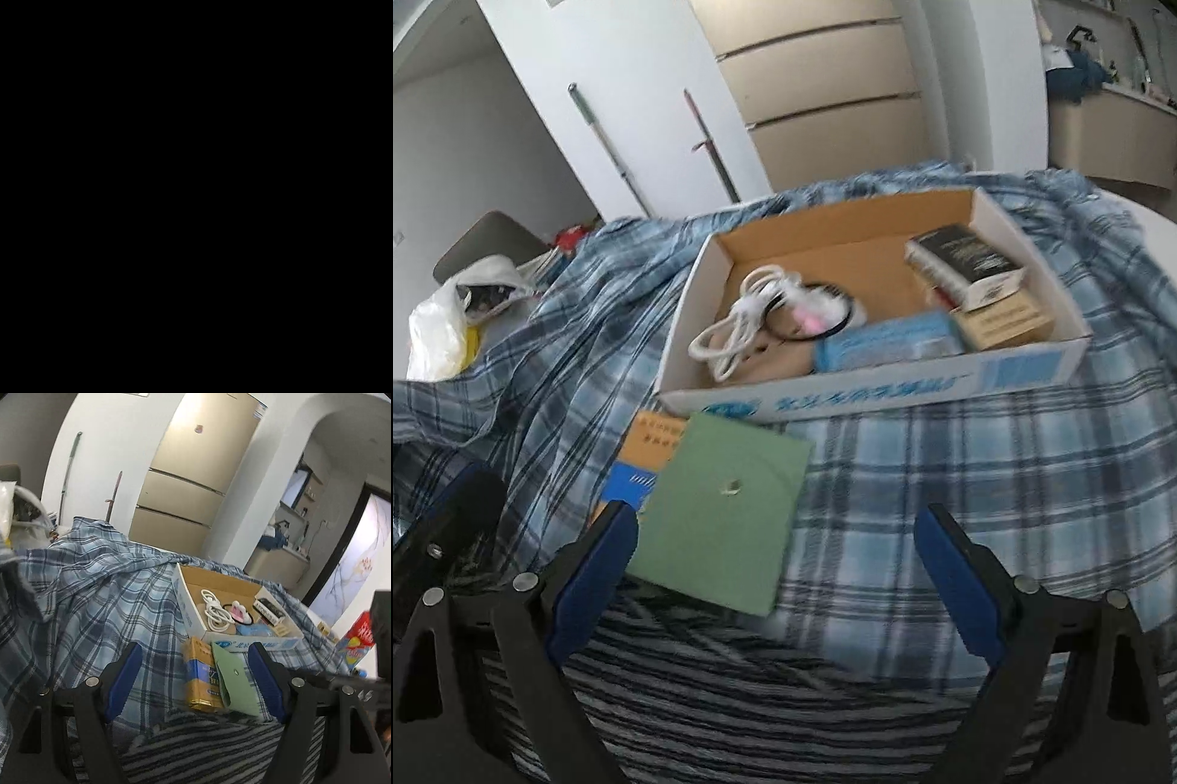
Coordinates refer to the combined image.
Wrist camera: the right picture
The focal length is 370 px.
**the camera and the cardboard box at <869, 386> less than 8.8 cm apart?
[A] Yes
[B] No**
[B] No

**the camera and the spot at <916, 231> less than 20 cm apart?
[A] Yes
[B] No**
[B] No

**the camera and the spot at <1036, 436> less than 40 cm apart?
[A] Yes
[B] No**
[A] Yes

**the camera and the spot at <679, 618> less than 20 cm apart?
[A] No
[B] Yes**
[B] Yes

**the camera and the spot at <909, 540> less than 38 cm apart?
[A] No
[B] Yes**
[B] Yes

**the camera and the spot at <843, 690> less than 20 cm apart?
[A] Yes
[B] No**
[A] Yes

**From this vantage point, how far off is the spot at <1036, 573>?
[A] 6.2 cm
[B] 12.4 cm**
[B] 12.4 cm

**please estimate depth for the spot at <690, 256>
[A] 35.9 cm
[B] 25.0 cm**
[A] 35.9 cm

